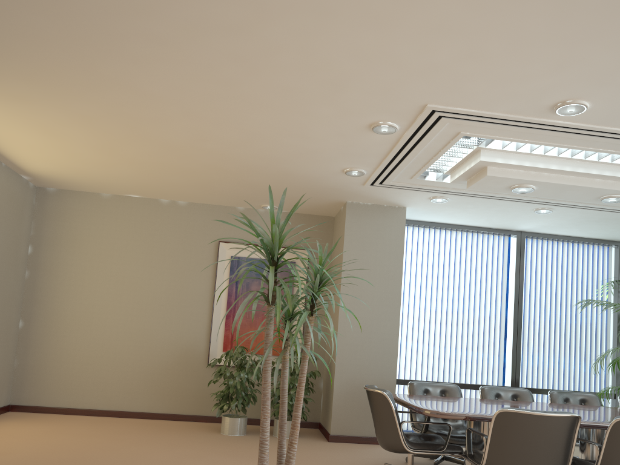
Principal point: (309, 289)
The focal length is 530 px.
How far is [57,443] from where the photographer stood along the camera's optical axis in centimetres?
542

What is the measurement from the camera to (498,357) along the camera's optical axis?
7.78 metres

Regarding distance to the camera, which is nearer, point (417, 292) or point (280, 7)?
point (280, 7)

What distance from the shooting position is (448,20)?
2.93 m

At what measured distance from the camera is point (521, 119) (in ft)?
13.4

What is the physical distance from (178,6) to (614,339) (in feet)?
24.8

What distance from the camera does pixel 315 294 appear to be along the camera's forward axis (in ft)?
8.93

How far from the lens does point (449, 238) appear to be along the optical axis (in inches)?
307

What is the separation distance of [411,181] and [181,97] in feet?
8.90

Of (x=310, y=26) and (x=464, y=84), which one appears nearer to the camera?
(x=310, y=26)

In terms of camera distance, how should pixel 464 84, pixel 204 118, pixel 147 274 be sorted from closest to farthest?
pixel 464 84, pixel 204 118, pixel 147 274

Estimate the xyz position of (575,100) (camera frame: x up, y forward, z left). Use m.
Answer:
(1.32, 3.73, -1.86)

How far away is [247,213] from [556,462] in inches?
204

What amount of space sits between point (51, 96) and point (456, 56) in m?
3.18

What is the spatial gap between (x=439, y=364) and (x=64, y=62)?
5894 mm

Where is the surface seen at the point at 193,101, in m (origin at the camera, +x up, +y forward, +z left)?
(1.48, 4.22, 0.92)

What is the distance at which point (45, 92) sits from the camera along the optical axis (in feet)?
14.0

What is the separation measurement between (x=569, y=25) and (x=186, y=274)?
224 inches

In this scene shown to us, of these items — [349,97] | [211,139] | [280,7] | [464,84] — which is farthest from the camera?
[211,139]

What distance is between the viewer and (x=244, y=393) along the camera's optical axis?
21.9 feet

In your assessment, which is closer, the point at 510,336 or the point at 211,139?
the point at 211,139

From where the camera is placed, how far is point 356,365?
6708 millimetres

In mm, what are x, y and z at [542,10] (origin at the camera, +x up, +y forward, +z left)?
(1456, 2790, -1213)
